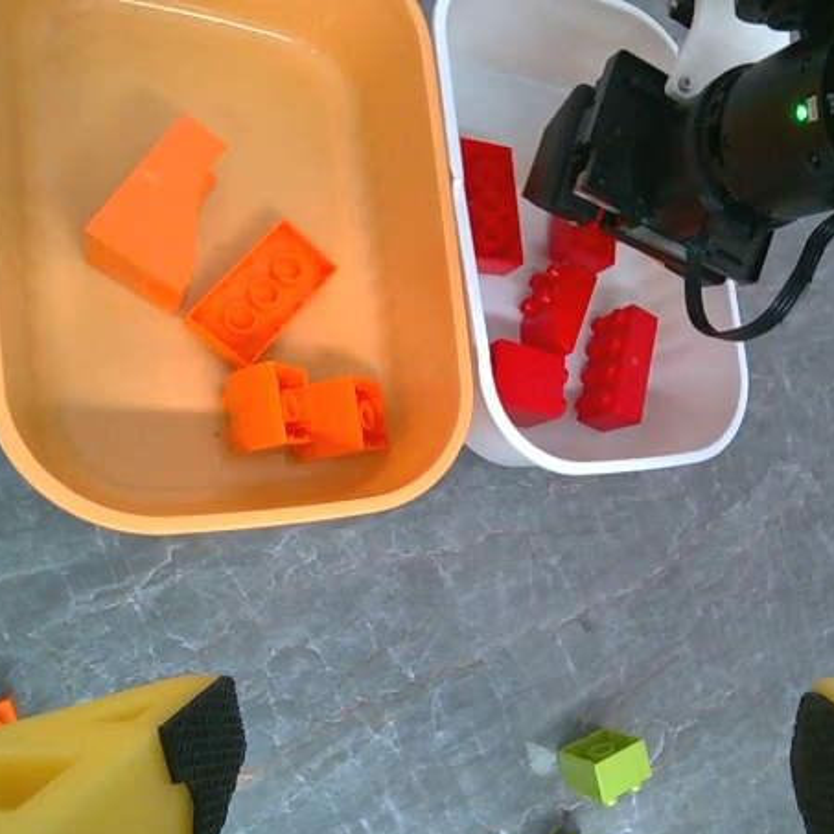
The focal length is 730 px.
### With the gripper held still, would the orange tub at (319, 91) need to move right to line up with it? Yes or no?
yes

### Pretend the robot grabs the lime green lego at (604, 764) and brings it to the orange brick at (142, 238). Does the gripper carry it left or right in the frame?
left

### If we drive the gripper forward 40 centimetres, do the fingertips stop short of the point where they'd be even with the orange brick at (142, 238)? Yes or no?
no

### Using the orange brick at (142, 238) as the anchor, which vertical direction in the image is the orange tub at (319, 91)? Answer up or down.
up

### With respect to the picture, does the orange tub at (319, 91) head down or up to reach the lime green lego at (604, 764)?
down

